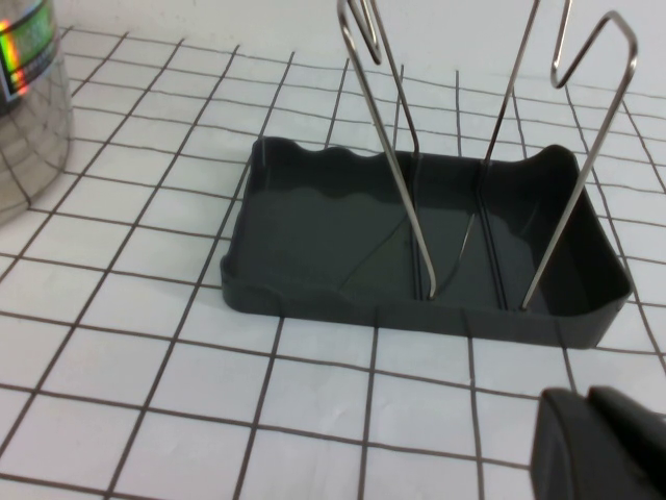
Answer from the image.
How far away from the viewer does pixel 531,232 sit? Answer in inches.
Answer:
roughly 15.8 in
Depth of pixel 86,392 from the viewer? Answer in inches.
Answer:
roughly 11.2 in
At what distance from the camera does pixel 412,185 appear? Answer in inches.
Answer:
roughly 16.9 in
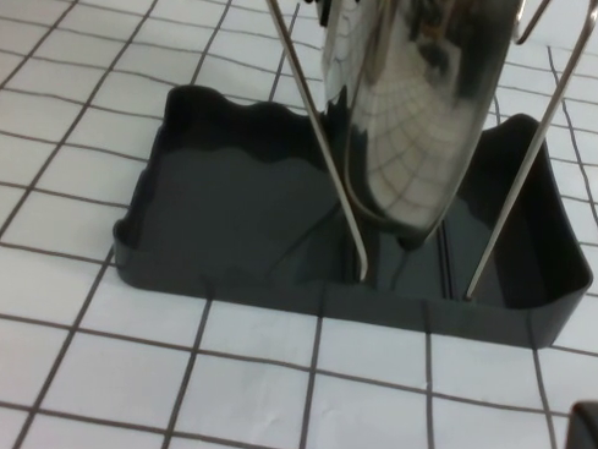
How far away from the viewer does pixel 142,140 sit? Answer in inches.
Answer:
roughly 16.3 in
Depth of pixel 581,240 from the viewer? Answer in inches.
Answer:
roughly 15.7 in
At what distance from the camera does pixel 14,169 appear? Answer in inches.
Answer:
roughly 15.0 in
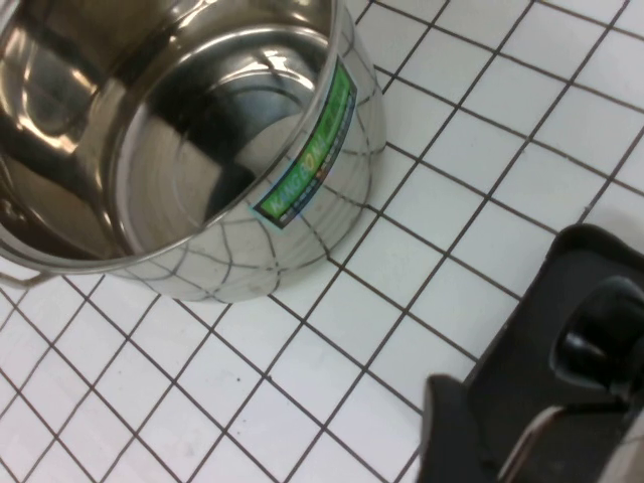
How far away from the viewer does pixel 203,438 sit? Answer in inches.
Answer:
roughly 14.8 in
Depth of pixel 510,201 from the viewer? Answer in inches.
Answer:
roughly 13.9 in
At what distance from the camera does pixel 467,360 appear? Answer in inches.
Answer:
roughly 13.1 in
